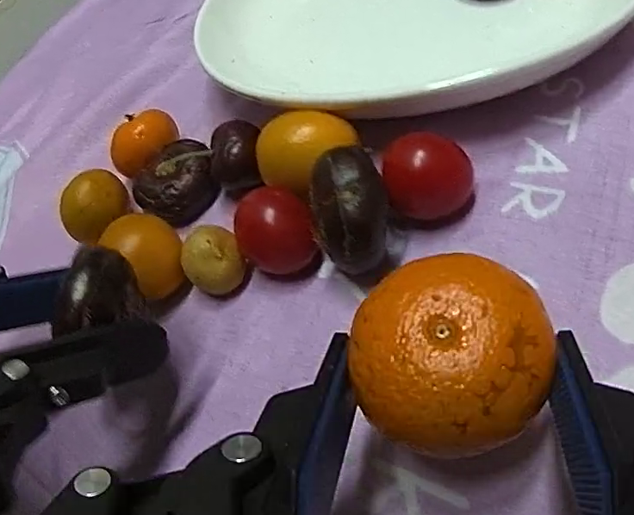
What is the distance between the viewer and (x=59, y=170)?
11.89 inches

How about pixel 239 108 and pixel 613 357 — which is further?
pixel 239 108

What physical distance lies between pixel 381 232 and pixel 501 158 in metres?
0.06

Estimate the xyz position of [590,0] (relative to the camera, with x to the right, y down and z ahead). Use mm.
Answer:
(130, -129, 214)

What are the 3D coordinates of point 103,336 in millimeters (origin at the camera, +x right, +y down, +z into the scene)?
(-62, 23, 143)

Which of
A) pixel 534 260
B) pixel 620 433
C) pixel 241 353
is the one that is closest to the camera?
pixel 620 433

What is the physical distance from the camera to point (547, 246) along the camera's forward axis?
0.16m

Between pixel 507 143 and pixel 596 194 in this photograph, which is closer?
pixel 596 194

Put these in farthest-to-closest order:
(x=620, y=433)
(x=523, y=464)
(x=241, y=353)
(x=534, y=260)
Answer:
(x=241, y=353)
(x=534, y=260)
(x=523, y=464)
(x=620, y=433)

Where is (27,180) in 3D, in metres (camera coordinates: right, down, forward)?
(-0.195, -0.044, 0.311)

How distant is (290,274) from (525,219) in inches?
3.43

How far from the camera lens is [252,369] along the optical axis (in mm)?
180

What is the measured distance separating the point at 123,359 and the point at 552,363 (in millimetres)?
116

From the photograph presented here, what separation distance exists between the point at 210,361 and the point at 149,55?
24.8 centimetres

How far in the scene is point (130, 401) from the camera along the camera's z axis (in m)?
0.19

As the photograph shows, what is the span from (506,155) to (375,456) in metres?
0.12

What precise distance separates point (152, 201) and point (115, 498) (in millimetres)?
170

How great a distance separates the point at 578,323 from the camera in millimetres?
144

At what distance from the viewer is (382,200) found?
164 mm

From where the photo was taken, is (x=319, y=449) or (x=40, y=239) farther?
(x=40, y=239)

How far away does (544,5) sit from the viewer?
0.23m

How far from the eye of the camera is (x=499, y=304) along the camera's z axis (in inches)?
3.95

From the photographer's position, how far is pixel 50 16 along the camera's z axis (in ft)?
4.12
